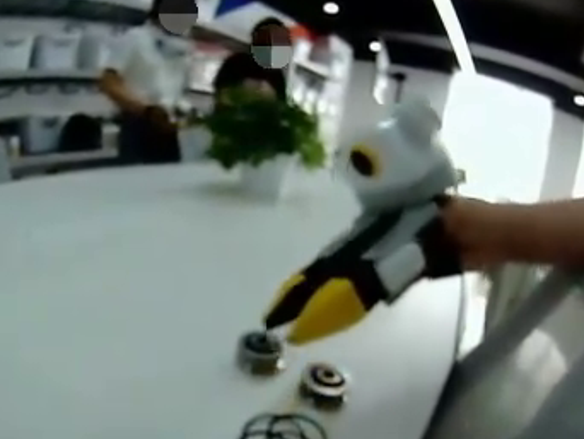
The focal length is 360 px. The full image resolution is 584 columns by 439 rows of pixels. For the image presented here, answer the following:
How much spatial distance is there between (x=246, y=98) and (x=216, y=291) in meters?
0.711

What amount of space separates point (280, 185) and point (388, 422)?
31.54 inches

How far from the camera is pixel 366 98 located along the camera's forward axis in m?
5.248

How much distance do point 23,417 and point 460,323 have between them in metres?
0.521

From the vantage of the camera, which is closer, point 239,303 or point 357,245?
point 357,245

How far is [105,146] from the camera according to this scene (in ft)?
7.609

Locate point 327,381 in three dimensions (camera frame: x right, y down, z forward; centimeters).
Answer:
(3.0, 12.2, 26.0)

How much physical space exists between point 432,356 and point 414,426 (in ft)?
0.415

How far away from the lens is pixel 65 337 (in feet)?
0.876

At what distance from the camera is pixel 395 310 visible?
1.507 ft

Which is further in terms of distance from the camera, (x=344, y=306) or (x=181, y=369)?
(x=181, y=369)

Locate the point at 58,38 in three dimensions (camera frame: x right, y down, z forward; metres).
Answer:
(-1.253, -1.173, 1.645)

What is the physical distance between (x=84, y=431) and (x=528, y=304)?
1.364 ft

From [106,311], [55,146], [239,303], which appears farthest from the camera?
[55,146]

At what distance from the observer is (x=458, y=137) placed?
15.719 feet

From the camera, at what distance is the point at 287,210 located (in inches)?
35.45

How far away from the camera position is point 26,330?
0.854 feet

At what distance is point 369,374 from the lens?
1.021ft

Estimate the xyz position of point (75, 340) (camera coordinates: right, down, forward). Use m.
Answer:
(-0.189, 0.100, 0.265)

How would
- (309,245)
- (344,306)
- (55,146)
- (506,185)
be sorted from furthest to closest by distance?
(506,185)
(55,146)
(309,245)
(344,306)

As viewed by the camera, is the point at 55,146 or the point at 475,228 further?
the point at 55,146

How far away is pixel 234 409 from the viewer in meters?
0.235

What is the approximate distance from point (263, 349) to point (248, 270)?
21.1 centimetres
